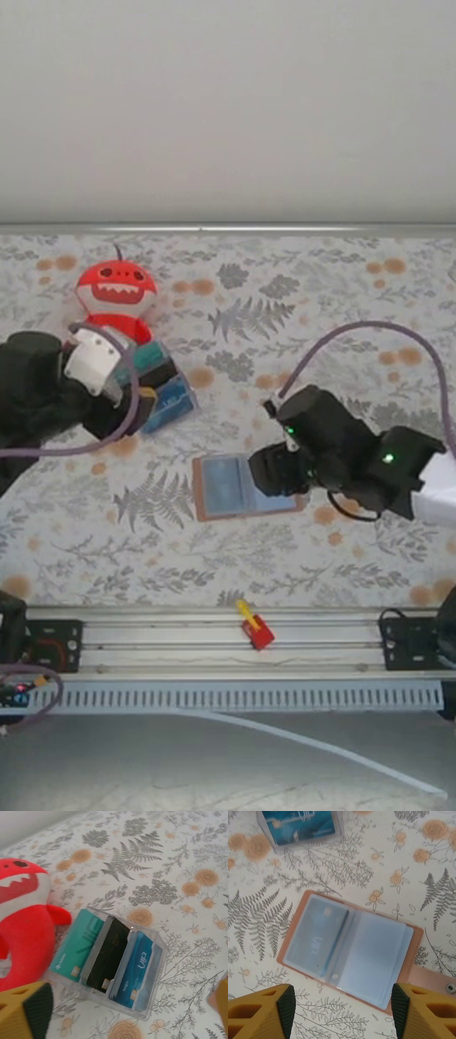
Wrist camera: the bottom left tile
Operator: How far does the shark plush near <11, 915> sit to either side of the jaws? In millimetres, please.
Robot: 161 mm to the left
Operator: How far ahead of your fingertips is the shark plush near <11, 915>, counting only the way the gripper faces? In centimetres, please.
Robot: 16.9 cm
